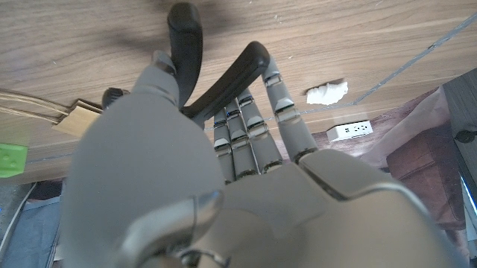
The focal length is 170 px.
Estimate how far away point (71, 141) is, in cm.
37.9
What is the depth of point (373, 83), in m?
0.355
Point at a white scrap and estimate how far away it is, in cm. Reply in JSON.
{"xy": [325, 95], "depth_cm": 32.0}
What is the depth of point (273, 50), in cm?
21.9
